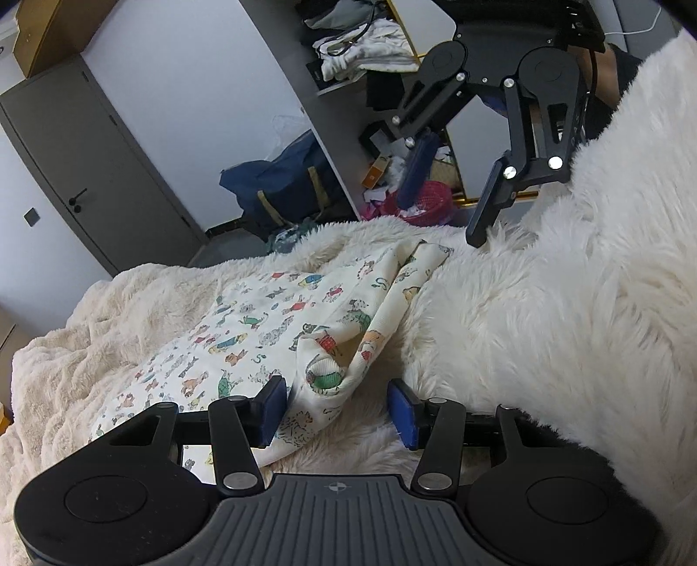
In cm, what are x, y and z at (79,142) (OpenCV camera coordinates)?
(-174.9, -112.6, 147.6)

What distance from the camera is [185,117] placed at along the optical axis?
5.405 feet

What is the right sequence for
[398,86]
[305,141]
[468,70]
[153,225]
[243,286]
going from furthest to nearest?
[153,225]
[305,141]
[398,86]
[243,286]
[468,70]

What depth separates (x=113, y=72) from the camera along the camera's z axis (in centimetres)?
141.9

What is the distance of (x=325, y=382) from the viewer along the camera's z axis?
138mm

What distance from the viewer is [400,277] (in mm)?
184

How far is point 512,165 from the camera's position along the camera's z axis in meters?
0.152

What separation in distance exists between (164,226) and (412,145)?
94.26 inches

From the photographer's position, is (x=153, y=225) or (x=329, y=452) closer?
(x=329, y=452)

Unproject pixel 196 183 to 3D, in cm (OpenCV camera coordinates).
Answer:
(-101.5, -89.2, 206.1)

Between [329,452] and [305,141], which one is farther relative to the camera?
[305,141]

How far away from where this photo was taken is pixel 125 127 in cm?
175.5

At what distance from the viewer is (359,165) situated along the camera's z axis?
1258 mm

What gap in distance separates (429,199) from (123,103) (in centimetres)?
222.7

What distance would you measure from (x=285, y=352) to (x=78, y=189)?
2.285 metres

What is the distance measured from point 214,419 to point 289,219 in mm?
1376

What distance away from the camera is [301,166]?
1238 millimetres

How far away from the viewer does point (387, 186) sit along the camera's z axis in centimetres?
123.1

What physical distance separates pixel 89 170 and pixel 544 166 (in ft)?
8.030

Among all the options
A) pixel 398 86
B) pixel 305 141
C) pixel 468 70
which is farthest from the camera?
pixel 305 141

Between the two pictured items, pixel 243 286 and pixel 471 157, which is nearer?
pixel 243 286

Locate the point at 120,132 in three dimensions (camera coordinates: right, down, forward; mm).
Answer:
(-1580, -1282, 1735)

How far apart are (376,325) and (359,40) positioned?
1099 mm
